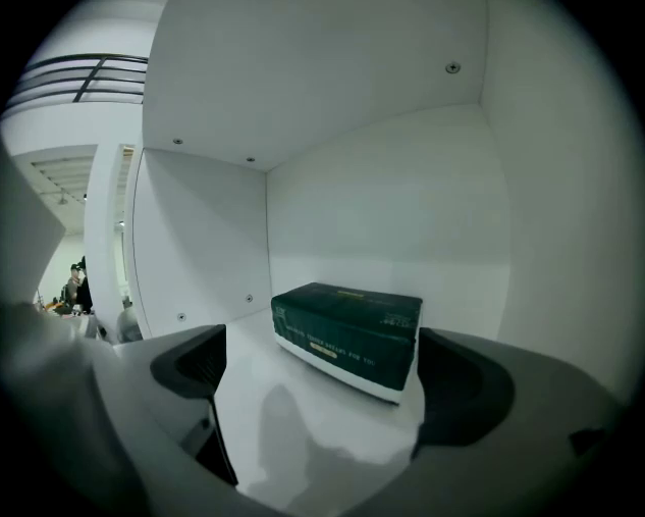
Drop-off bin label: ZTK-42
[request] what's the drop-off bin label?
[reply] The drop-off bin label is ZTK-42.
[request] Where along the depth axis is the spot at (450, 309), counting from the camera? Give it in centimetres.
[reply] 13.0 centimetres
[request] By what amount is the spot at (214, 152) deeper than the tissue pack located at (346, 340)? Give it in centimetres.
[reply] 7.2 centimetres
[request] ok so the spot at (383, 346) and the spot at (204, 220), which one is further away from the camera in this shot
[reply] the spot at (204, 220)
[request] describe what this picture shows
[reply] A gripper with dark fingertips reaches into a white shelf compartment toward a green and white pack, with a railing and part of a room visible on the left.
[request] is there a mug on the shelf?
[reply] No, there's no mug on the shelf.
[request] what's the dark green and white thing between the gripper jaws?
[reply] It looks like a soft pack of tissues.
